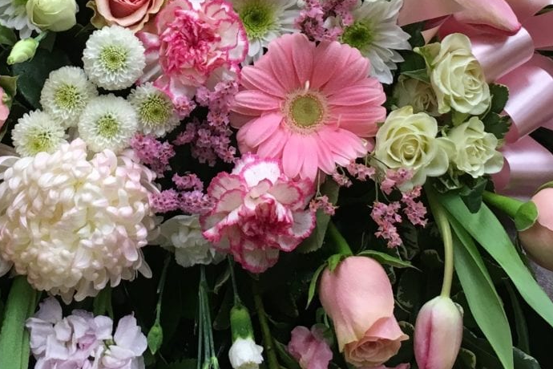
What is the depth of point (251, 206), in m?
0.762
